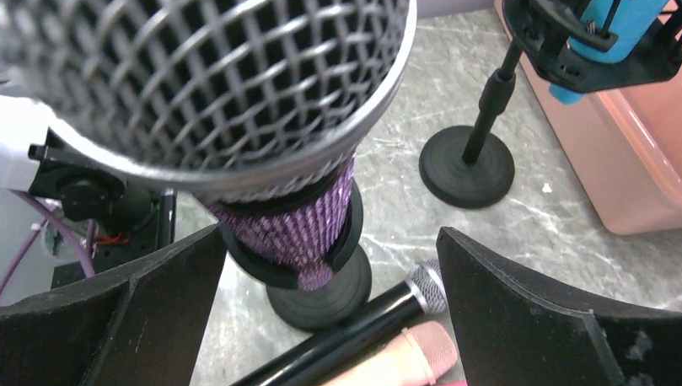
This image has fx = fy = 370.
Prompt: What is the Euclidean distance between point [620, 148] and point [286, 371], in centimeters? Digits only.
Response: 36.7

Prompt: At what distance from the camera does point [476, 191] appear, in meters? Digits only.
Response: 0.409

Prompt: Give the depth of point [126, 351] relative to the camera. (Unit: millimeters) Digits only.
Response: 84

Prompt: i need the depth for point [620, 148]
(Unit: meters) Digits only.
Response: 0.336

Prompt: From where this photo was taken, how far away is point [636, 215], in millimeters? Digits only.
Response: 340

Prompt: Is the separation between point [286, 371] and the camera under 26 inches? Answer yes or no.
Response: Yes.

